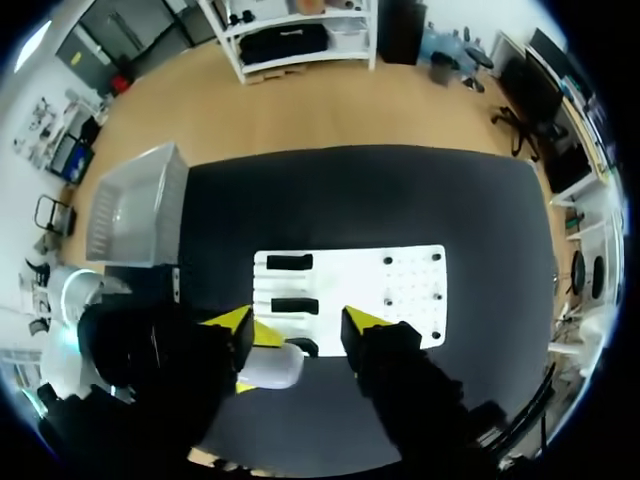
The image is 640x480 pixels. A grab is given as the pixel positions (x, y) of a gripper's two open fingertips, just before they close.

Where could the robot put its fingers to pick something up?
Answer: [[291, 249], [291, 277]]

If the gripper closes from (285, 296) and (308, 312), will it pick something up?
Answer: No

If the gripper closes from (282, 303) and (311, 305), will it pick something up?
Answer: No

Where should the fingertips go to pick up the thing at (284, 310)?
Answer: [[296, 290], [297, 318]]

